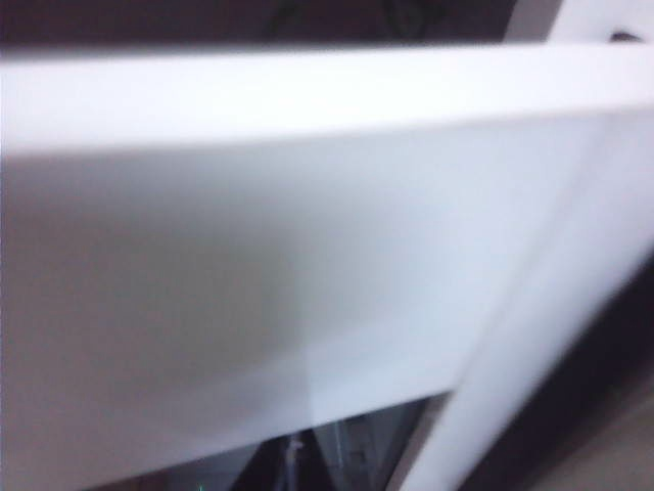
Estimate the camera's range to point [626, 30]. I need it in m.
Approximately 0.165 m
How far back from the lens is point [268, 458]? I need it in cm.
Approximately 8.2 cm
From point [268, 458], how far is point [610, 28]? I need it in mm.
Approximately 175 mm
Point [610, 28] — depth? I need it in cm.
Approximately 16.1 cm
